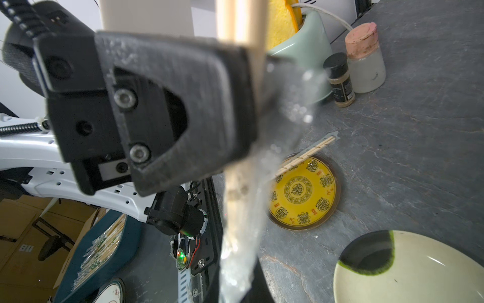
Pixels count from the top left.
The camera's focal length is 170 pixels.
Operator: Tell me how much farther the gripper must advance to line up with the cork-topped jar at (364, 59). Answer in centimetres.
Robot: Approx. 30.0 cm.
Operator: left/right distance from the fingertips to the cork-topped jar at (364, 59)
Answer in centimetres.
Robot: I'd say 24.1 cm right.
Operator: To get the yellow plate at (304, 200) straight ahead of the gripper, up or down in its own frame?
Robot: It's down.
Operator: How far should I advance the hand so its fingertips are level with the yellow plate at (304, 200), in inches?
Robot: 7.3 in or so.
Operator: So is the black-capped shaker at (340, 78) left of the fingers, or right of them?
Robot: Right, I think.
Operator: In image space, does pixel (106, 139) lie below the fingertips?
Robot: Nope.
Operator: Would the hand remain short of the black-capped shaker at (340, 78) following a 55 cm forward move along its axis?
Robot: nope
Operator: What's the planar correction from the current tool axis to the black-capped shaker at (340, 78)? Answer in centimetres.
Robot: Move 20.0 cm right and 5.8 cm up.
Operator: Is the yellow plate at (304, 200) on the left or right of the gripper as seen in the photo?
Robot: Going by the photo, right.
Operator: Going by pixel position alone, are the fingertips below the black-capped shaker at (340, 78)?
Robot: Yep.
